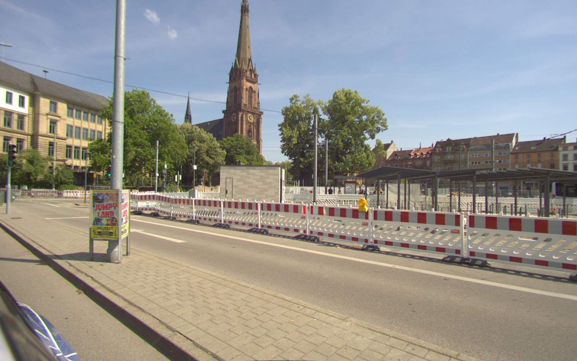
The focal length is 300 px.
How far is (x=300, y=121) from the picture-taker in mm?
64456

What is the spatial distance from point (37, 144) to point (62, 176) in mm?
14423

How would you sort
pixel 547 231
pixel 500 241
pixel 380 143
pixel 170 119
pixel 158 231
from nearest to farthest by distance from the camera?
pixel 547 231 < pixel 500 241 < pixel 158 231 < pixel 380 143 < pixel 170 119

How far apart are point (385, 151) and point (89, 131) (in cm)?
6586

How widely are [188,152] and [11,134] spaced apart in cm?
3123

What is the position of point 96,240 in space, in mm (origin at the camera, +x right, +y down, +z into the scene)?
(-4609, 1469, 7381)

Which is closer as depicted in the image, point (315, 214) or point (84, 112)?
point (315, 214)

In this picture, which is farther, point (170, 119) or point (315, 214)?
point (170, 119)

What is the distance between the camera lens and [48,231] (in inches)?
359

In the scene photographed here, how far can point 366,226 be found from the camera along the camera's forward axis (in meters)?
14.0

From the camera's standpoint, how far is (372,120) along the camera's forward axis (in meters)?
54.6

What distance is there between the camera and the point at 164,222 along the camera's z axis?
1368 centimetres

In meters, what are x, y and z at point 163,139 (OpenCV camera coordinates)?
(-23.80, -7.61, 59.24)

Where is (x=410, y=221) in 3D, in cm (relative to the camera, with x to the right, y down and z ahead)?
(306, 100, 727)

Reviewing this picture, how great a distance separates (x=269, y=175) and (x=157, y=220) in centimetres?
658

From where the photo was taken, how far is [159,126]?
5798cm

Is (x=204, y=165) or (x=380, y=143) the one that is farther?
(x=204, y=165)

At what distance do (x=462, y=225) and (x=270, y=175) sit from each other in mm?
12398

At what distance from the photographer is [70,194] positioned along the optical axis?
44.1 m

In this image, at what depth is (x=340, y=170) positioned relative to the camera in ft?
178

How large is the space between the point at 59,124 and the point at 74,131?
11.9ft

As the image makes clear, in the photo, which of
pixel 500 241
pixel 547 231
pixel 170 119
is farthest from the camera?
pixel 170 119

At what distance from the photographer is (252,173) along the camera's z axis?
1809cm
